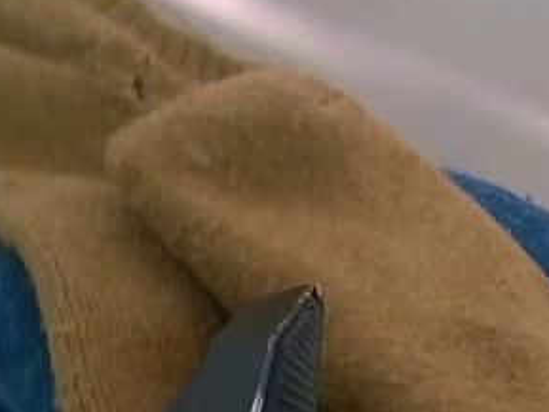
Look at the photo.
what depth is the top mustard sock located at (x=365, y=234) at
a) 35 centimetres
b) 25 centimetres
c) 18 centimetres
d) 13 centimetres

d)

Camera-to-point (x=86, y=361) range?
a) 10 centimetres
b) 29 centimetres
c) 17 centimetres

a)

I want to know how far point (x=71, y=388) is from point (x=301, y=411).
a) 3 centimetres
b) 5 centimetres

a)

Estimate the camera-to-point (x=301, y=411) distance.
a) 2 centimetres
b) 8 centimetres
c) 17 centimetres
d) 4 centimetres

b)

